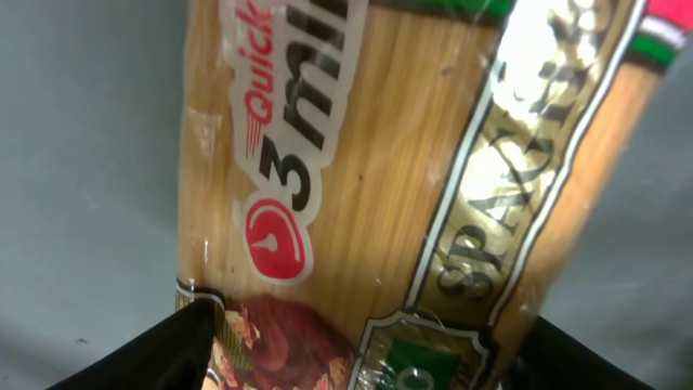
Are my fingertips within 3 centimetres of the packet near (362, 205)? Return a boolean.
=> false
